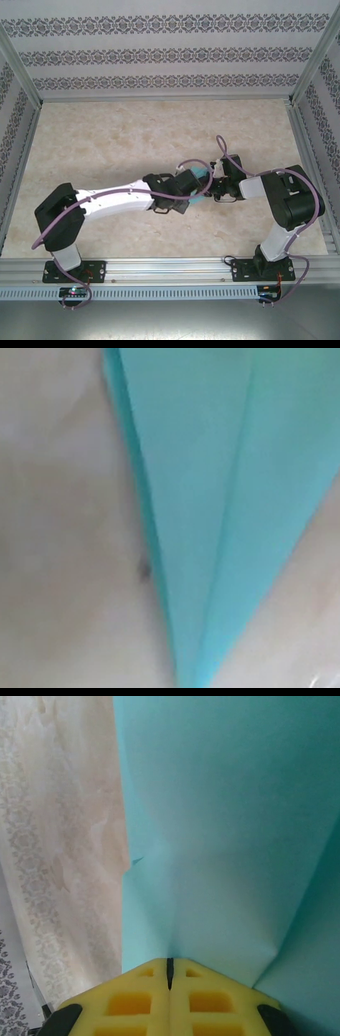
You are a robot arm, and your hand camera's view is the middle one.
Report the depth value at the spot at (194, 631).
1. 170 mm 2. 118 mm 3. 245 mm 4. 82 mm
1

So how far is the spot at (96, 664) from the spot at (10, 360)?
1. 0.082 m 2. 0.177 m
1

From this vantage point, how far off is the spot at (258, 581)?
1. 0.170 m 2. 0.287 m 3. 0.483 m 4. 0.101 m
1

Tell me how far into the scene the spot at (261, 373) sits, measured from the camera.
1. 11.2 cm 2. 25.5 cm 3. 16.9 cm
3

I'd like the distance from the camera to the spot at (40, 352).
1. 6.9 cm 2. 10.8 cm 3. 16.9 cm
3

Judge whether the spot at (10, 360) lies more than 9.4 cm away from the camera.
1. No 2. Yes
2

